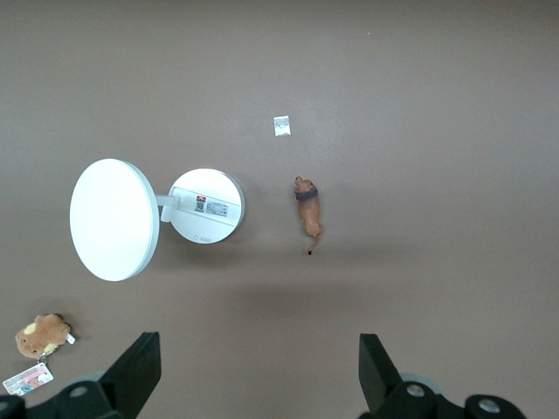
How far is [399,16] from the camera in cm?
51.1

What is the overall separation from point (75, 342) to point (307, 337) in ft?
1.339

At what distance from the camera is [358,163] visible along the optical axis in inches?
21.14

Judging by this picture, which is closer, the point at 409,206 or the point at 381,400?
the point at 381,400

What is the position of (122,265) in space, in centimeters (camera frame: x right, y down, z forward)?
(-15.0, 5.0, 31.8)

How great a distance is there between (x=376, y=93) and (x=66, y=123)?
19.74 inches

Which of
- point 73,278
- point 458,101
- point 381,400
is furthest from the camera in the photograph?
point 73,278

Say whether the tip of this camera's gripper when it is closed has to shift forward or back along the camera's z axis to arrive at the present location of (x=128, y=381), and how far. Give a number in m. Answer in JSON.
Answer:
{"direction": "back", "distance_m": 0.045}

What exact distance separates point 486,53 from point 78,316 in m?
0.794

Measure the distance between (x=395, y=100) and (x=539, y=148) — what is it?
237mm

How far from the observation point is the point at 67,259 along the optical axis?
1.887 ft

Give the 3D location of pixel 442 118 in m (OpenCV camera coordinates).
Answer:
(0.249, -0.148, 0.524)

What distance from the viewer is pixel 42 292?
0.583 m

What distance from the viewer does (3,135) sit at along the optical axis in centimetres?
55.7

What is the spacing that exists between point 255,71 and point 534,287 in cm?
56.8

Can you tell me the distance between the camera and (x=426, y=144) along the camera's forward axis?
529mm

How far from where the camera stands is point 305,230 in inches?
21.72

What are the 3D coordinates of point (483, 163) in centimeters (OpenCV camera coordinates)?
(31.6, -7.8, 52.8)

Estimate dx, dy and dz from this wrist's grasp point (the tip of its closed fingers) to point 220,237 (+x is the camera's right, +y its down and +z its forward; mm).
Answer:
(-85, -24, 361)

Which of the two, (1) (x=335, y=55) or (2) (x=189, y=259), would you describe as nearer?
(1) (x=335, y=55)

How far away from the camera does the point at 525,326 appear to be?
55.2 centimetres

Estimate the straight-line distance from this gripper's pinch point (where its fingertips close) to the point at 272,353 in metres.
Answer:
0.449

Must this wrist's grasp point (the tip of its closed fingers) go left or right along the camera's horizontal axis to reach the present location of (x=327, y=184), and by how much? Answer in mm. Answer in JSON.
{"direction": "right", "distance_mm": 83}

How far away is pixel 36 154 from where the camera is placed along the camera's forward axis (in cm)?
55.8

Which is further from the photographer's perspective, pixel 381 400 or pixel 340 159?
pixel 340 159

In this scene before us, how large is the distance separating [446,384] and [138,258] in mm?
545

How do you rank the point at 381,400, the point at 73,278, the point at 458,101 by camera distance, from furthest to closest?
the point at 73,278
the point at 458,101
the point at 381,400
